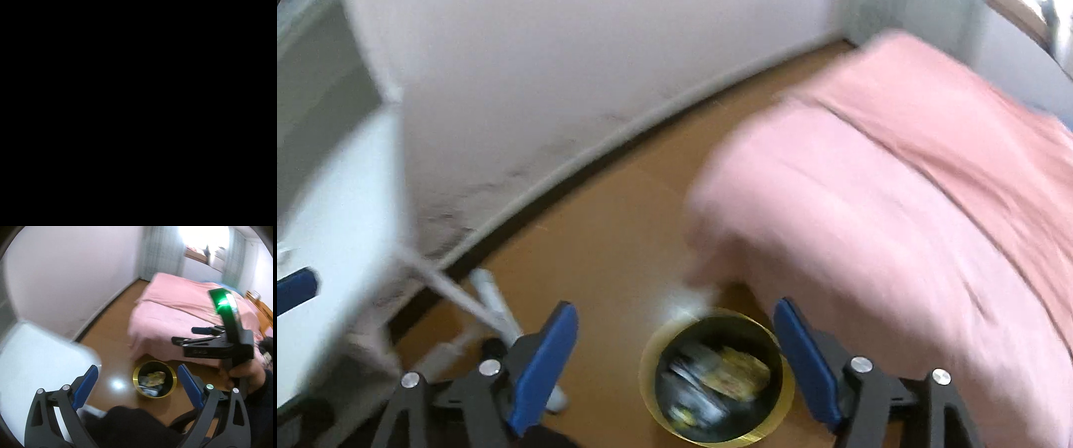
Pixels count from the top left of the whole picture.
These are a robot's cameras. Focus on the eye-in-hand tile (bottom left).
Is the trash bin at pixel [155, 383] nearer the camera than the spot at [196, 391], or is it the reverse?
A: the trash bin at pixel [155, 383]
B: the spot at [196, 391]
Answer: B: the spot at [196, 391]
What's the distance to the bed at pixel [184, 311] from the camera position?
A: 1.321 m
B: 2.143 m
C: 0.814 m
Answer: C: 0.814 m
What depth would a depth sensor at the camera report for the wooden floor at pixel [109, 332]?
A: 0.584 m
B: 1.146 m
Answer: B: 1.146 m
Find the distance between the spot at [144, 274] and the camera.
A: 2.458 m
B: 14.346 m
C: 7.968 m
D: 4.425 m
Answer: A: 2.458 m
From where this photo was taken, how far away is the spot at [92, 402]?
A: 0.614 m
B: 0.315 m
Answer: A: 0.614 m
